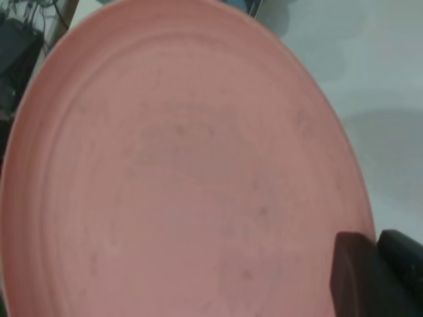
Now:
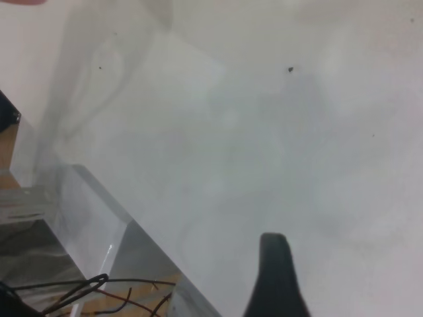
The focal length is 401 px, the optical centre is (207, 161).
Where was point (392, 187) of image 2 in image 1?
out of view
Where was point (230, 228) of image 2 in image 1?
out of view
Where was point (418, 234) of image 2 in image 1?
out of view
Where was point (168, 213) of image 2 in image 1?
out of view
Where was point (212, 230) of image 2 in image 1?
out of view
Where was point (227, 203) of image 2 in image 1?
out of view
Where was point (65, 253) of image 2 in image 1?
out of view
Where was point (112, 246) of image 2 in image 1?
out of view
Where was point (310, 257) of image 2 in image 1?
out of view
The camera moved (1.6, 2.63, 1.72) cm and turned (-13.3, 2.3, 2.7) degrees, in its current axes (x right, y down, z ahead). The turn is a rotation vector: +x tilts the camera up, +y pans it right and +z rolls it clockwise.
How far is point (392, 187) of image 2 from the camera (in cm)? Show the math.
In image 1: out of view, so can't triangulate
Depth by eye ≈ 28.4 cm
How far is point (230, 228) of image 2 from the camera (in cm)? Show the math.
In image 1: out of view, so can't triangulate
Depth by eye ≈ 38.3 cm
